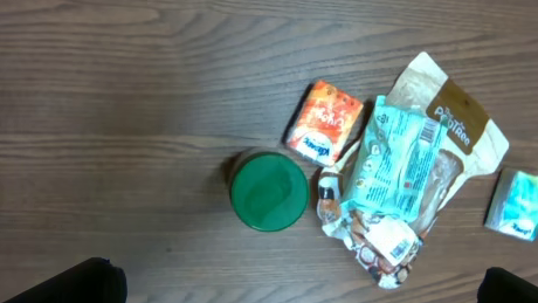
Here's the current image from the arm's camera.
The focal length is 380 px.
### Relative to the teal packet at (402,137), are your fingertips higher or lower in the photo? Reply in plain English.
In the photo, the fingertips appear lower than the teal packet at (402,137).

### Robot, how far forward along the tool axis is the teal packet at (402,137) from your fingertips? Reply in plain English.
Looking down the gripper's axis, the fingertips are behind the teal packet at (402,137) by 27.6 centimeters.

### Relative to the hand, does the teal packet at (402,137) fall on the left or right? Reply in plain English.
In this image, the teal packet at (402,137) sits on the gripper's right.

